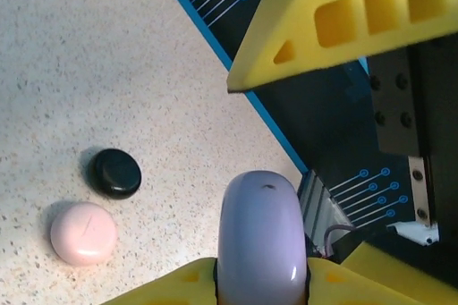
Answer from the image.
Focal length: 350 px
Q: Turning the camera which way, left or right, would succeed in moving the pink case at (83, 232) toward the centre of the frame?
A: Left.
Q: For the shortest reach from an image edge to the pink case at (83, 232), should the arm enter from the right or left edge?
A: Left.
